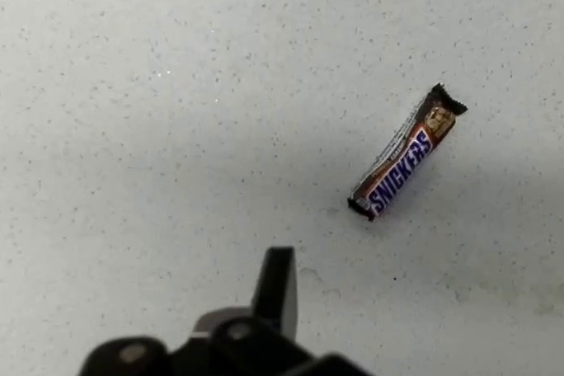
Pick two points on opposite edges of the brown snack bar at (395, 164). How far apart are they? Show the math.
Actual span ~ 12.0 cm
Endpoints: (358, 212), (450, 97)
Span in pixels = sqrt((450 - 358)**2 + (212 - 97)**2) = 147 px
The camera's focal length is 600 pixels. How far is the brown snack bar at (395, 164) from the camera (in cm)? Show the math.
Depth = focal length * actual span / span in pixels = 600 * 12.0 / 147 = 49.0 cm
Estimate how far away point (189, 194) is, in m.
0.500
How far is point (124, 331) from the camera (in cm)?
53.5
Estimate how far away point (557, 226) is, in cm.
55.7
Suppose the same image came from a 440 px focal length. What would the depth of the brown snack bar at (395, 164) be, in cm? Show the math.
Depth = focal length * actual span / span in pixels = 440 * 12.0 / 147 = 35.9 cm
